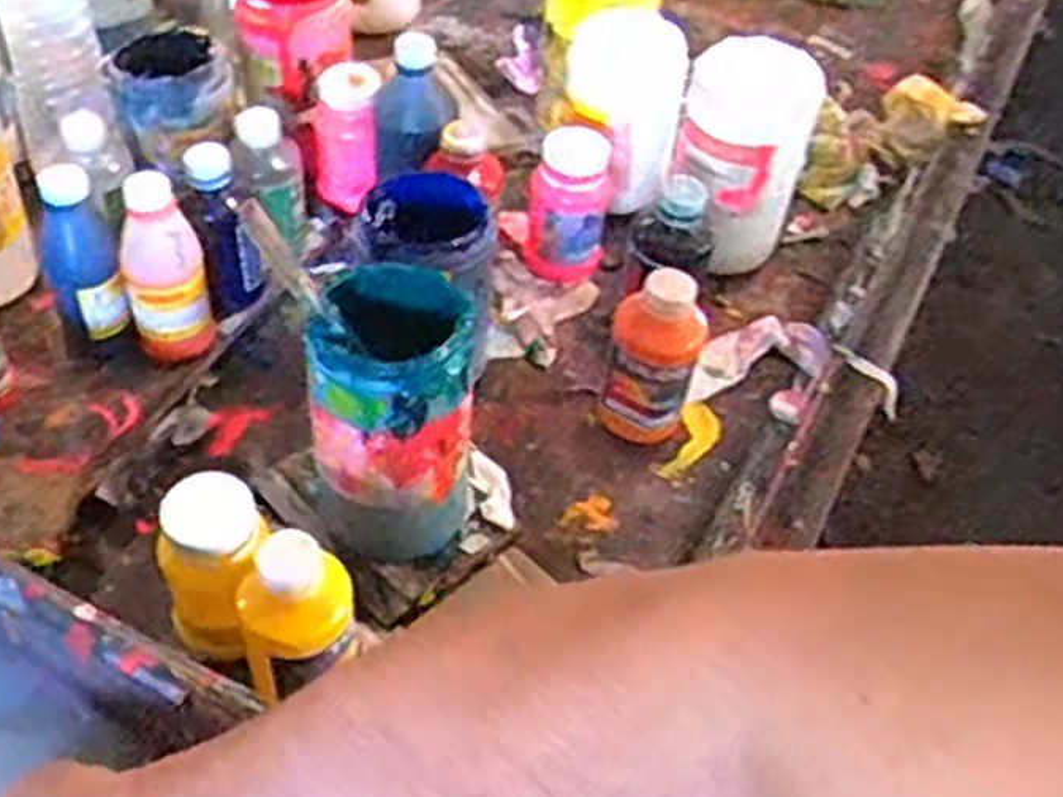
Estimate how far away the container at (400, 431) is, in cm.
66.8
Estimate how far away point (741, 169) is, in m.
0.834
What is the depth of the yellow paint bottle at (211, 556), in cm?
63.1
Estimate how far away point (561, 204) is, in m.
0.853
